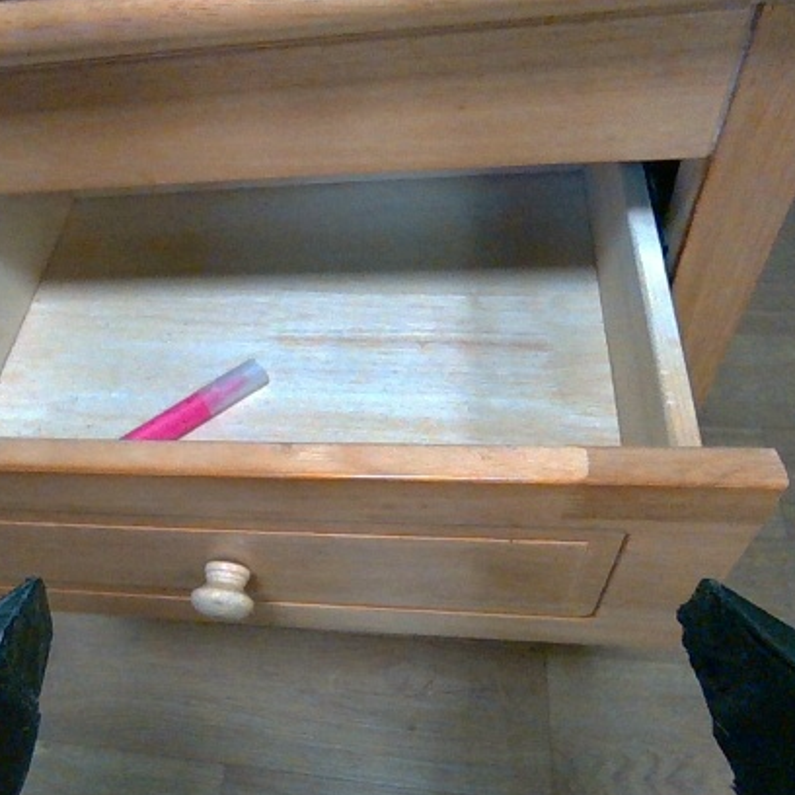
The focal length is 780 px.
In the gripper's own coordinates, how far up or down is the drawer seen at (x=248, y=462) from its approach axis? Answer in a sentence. It's 0.064 meters down.
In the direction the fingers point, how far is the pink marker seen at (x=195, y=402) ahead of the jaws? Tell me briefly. Still 0.262 meters.
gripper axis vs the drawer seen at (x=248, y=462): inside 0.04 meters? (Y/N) N.
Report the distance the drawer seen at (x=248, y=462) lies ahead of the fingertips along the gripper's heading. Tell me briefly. The drawer seen at (x=248, y=462): 0.131 meters.
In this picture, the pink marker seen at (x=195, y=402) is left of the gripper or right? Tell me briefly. Left, judging by the image.
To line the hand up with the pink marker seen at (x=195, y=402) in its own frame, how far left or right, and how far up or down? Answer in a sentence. Move 0.055 meters left and 0.113 meters down.
